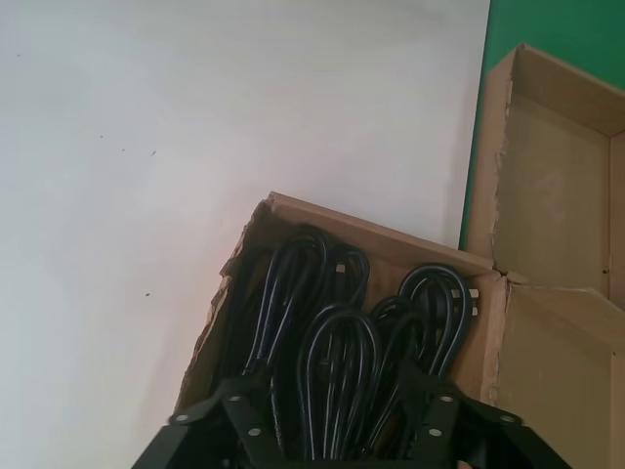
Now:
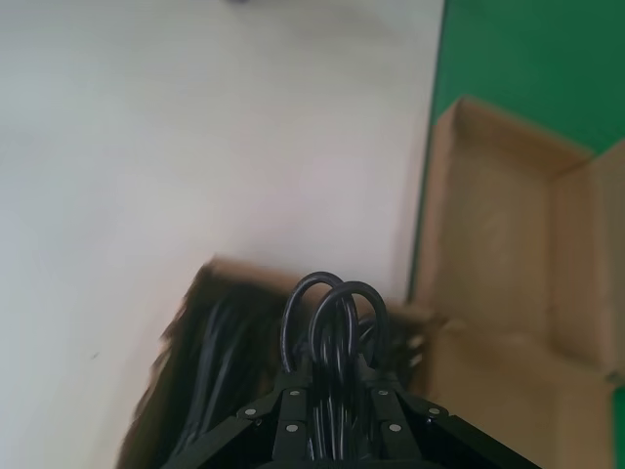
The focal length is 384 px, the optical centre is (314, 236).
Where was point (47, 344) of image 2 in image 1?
[101, 280]
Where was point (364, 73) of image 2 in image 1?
[415, 20]
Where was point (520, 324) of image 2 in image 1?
[574, 285]
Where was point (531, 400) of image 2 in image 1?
[586, 360]
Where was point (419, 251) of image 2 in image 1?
[472, 205]
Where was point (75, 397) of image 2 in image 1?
[130, 333]
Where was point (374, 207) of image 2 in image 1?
[425, 159]
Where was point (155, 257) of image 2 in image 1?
[206, 198]
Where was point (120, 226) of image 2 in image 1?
[170, 165]
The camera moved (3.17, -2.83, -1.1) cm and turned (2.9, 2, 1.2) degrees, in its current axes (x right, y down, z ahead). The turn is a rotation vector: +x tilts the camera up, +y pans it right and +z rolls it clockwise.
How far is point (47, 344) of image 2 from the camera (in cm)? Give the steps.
In image 1: (101, 280)
Lens distortion: small
Without the rotation = (101, 280) rotated by (-2.9, -2, -1.2) degrees = (83, 306)
Disparity in y = 306 - 344 = -38 px
Pixels from centre = 306 - 236 = 70 px
Depth = (focal length · move down - pixels from centre · move ahead) / disparity = (384 · (-2.83) - 70 · (-1.1)) / (-38) = (-1086.72 - (-77)) / (-38) = -1009.72 / (-38) = 26.6 cm
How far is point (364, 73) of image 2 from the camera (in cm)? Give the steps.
In image 1: (415, 20)
Lens distortion: small
Without the rotation = (415, 20) rotated by (-2.9, -2, -1.2) degrees = (394, 45)
Disparity in x = 394 - 364 = 30 px
Pixels from centre = 394 - 314 = 80 px
Depth = (focal length · move right - pixels from centre · move ahead) / disparity = (384 · 3.17 - 80 · (-1.1)) / 30 = (1217.28 - (-88)) / 30 = 1305.28 / 30 = 43.5 cm
